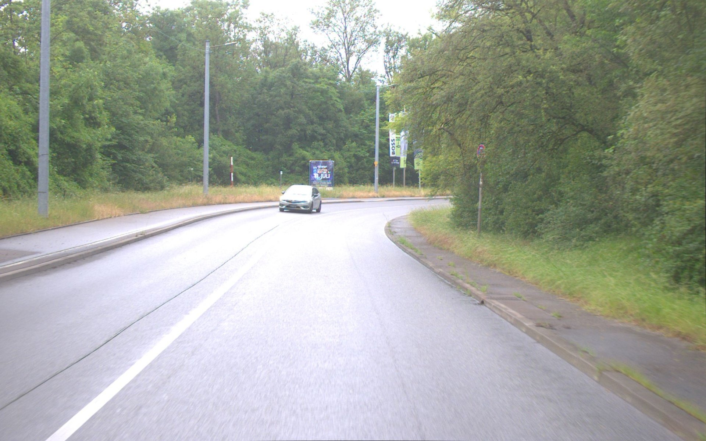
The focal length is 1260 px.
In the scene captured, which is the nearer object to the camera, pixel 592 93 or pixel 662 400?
pixel 662 400

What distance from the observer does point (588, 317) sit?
15.9 meters

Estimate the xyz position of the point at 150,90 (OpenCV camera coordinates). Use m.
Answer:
(-10.32, -6.43, 64.94)

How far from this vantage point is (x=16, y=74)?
45.9 m

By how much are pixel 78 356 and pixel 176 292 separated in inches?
291

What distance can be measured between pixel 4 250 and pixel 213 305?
10.5 metres

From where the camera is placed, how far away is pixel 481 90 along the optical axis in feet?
119

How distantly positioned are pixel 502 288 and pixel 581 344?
8470 millimetres

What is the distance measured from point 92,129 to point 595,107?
2904cm

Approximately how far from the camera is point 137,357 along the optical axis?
39.0ft

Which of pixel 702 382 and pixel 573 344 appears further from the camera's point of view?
pixel 573 344

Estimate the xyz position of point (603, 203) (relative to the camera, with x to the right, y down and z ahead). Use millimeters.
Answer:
(6068, -293, 30284)

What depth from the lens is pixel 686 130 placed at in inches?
730

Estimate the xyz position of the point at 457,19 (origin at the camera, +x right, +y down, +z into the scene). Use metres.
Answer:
(3.46, -6.32, 40.77)

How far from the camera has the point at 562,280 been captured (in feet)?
67.4

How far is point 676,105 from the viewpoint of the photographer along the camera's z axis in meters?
19.2

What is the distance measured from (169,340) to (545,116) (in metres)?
16.5

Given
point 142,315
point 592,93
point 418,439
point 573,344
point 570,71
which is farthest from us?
point 592,93

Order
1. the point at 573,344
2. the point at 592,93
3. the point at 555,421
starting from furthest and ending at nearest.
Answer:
1. the point at 592,93
2. the point at 573,344
3. the point at 555,421

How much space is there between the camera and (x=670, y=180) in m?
22.7

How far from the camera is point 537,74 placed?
28.6 meters

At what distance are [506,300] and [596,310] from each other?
1.82 metres

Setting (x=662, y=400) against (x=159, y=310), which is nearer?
(x=662, y=400)
